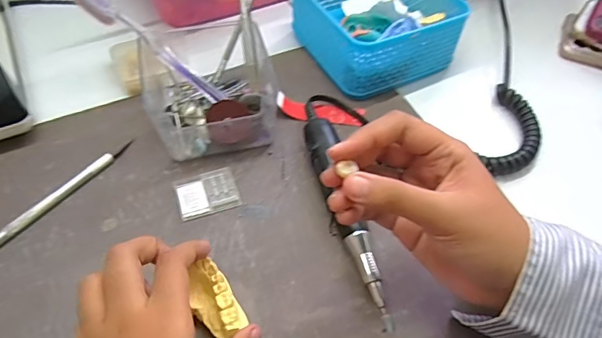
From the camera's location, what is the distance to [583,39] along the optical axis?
450mm

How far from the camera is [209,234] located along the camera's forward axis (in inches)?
13.18

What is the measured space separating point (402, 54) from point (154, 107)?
21.7 centimetres

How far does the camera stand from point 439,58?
432mm

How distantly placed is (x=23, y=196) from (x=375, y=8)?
0.340m

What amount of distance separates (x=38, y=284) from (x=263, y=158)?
177mm

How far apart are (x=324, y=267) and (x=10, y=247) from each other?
8.53 inches

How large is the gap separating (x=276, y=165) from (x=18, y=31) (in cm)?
29.5

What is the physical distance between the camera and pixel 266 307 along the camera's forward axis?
0.992 ft

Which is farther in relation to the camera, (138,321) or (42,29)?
(42,29)

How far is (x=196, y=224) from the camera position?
339 mm

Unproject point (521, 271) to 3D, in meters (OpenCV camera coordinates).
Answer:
(0.113, 0.053, 0.223)

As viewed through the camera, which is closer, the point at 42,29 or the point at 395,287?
the point at 395,287

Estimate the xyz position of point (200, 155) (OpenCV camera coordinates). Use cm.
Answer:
(-7.9, -1.0, 37.1)

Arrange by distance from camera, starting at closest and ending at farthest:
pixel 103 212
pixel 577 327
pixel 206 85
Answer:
pixel 577 327, pixel 103 212, pixel 206 85

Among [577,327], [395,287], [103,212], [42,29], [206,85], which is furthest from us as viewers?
[42,29]

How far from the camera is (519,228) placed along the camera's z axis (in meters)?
0.229

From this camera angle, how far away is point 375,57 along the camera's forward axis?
0.385 meters

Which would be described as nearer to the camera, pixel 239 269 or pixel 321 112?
pixel 239 269

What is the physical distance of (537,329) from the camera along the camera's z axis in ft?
0.724

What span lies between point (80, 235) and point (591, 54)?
0.502m

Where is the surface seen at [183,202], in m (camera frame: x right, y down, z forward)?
(-0.087, 0.025, 0.347)

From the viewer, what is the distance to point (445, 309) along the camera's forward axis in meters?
0.299
